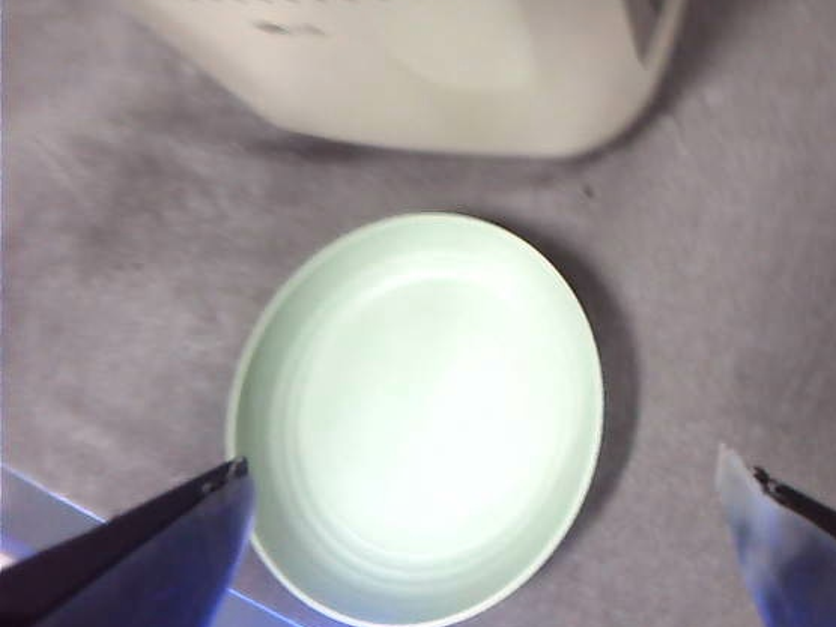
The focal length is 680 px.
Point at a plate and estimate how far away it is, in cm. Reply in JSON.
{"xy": [415, 408], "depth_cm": 34.6}
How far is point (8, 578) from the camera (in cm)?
8.2
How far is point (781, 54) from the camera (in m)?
0.325
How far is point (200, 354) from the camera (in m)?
0.411
